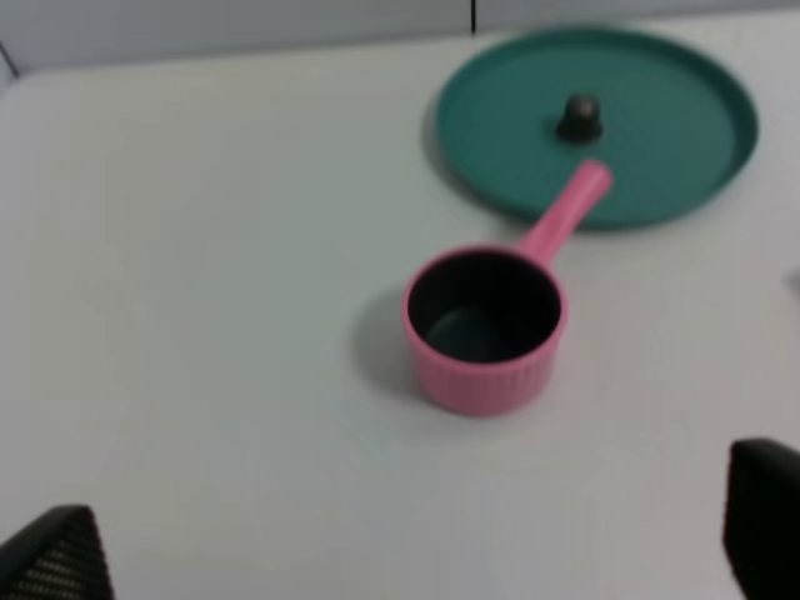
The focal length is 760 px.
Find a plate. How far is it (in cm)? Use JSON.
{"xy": [675, 125], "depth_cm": 58.2}
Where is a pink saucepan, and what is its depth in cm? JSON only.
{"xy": [485, 328], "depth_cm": 46.5}
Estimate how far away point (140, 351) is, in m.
0.479
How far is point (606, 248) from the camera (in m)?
0.514
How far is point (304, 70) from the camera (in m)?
0.690
